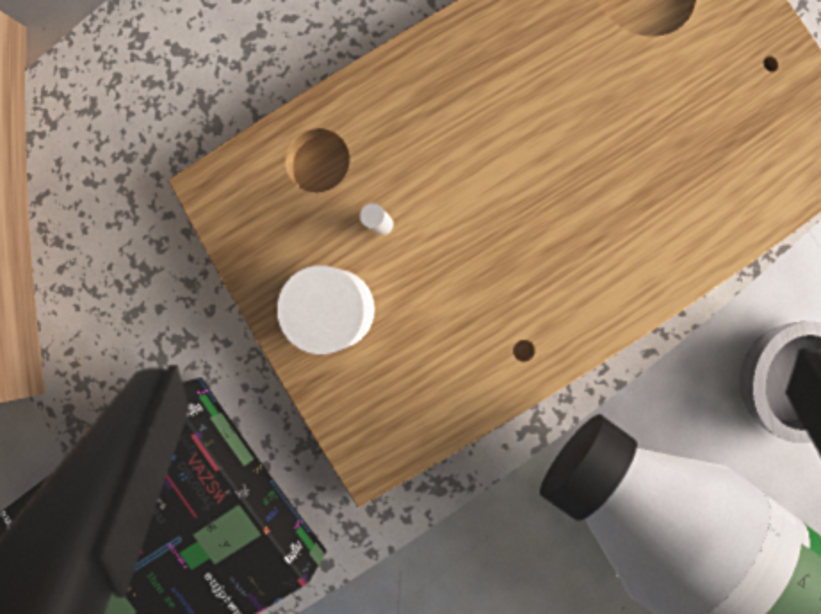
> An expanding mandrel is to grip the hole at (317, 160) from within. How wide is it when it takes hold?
Roughly 2.1 centimetres
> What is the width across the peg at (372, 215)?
Roughly 0.7 centimetres
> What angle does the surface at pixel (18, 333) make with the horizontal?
Roughly 90 deg
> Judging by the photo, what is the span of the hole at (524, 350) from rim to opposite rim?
Roughly 0.7 centimetres
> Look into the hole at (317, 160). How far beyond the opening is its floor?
Roughly 1.0 centimetres
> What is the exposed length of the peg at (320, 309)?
Roughly 2.2 centimetres
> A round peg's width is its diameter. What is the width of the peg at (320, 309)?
Roughly 2.5 centimetres
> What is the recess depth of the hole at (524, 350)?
Roughly 0.6 centimetres
